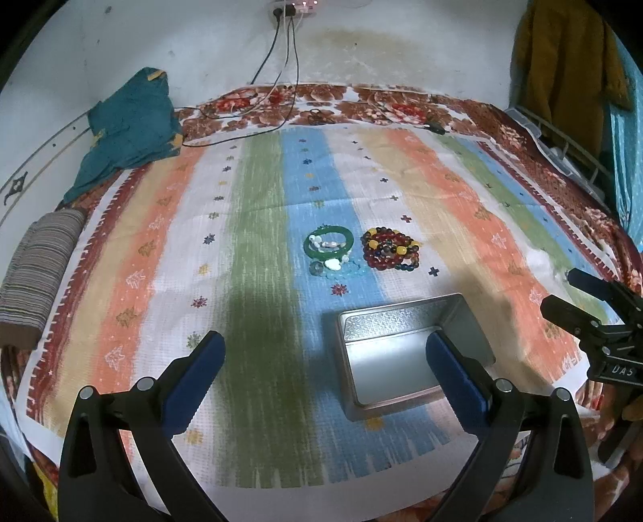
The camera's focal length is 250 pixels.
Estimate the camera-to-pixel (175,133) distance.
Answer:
0.640 m from the camera.
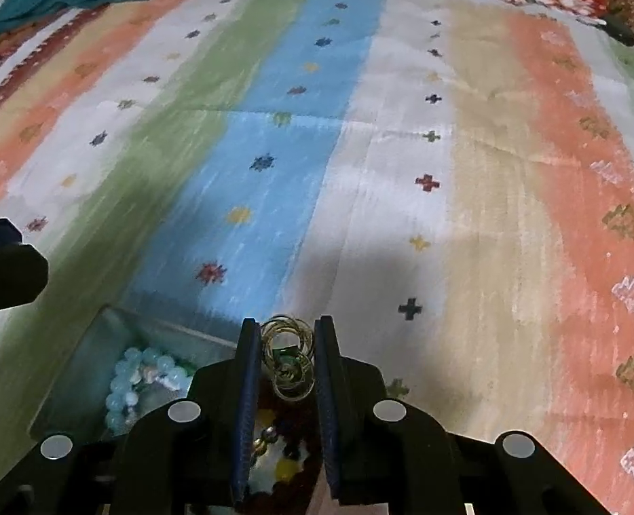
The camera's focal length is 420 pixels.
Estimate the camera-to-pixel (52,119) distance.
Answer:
0.416 m from the camera.
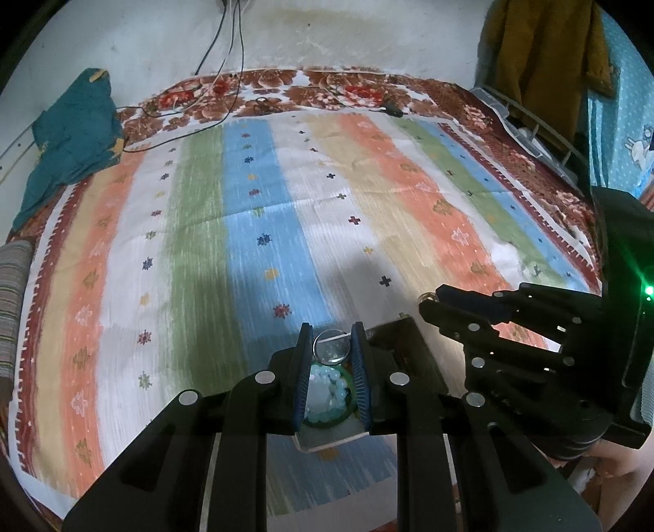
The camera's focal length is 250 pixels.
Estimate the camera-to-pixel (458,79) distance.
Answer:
0.887 m from the camera.
